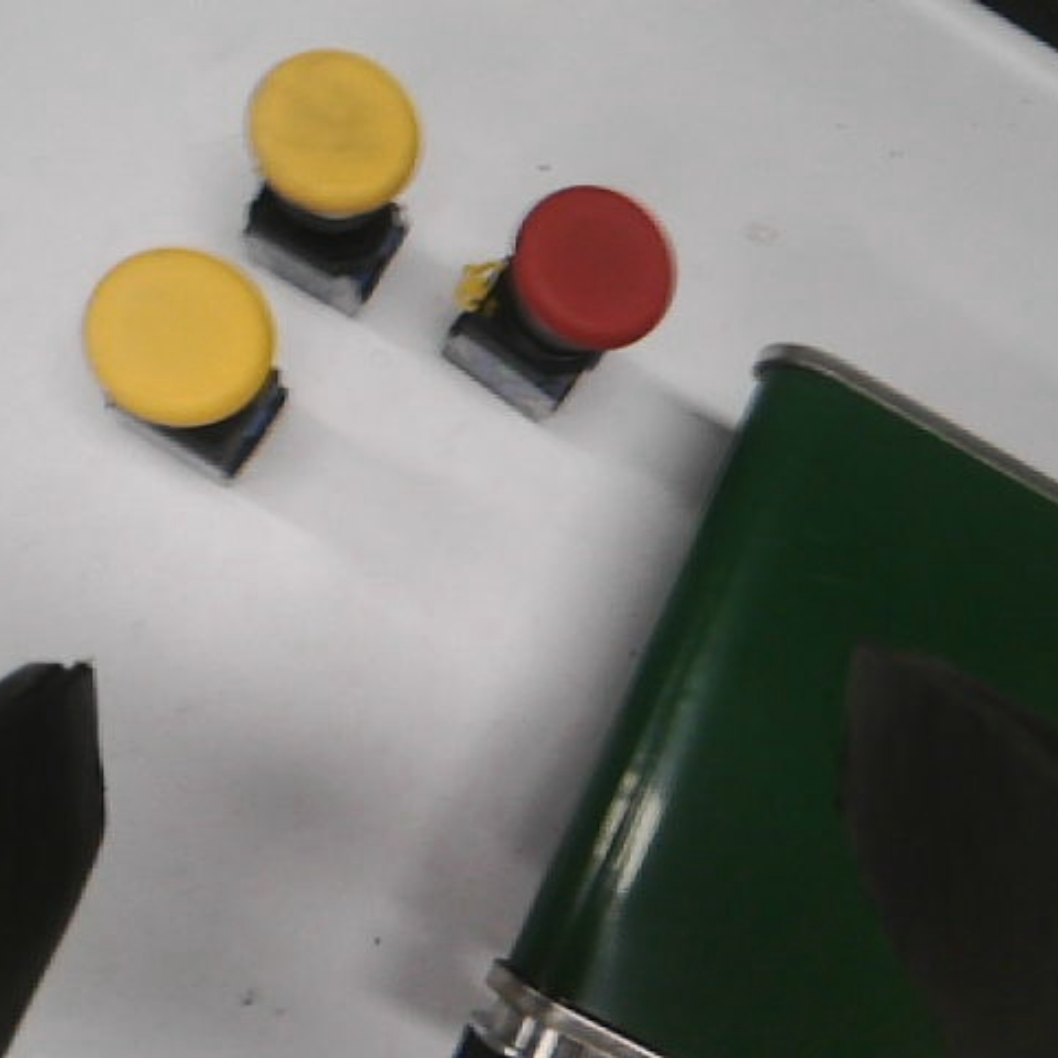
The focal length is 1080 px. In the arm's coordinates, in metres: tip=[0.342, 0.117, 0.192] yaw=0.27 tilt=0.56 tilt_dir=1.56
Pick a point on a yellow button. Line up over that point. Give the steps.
Yellow button: at (177, 329)
Spot straight below the gripper: (331, 721)
Error right in the picture ~ -0.042 m
Error up in the picture ~ 0.080 m
Picture right, in the arm's axes = (cos(yaw), sin(yaw)) = (cos(0.27), sin(0.27)) = (0.964, 0.267)
Picture up, in the arm's axes = (-sin(yaw), cos(yaw)) = (-0.267, 0.964)
Move = error right * picture right + error up * picture up = -0.042 * (0.964, 0.267) + 0.080 * (-0.267, 0.964) = (-0.062, 0.066) m
Goal = tip + move = (0.342, 0.117) + (-0.062, 0.066) = (0.280, 0.183) m
Distance to move = sqrt((-0.062)**2 + 0.066**2) = 0.091 m
Lined up before the move (within 0.02 m)? 0.091 >= 0.02, so no
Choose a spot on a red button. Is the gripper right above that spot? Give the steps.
Red button: at (594, 265)
Spot straight below the gripper: (331, 721)
Error right in the picture ~ 0.047 m
Error up in the picture ~ 0.104 m
Picture right, in the arm's axes = (cos(yaw), sin(yaw)) = (cos(0.27), sin(0.27)) = (0.964, 0.267)
Picture up, in the arm's axes = (-sin(yaw), cos(yaw)) = (-0.267, 0.964)
Move = error right * picture right + error up * picture up = 0.047 * (0.964, 0.267) + 0.104 * (-0.267, 0.964) = (0.018, 0.113) m
Goal = tip + move = (0.342, 0.117) + (0.018, 0.113) = (0.360, 0.230) m
Distance to move = sqrt(0.018**2 + 0.113**2) = 0.114 m
Lined up (within 0.02 m)? 0.114 >= 0.02, so no
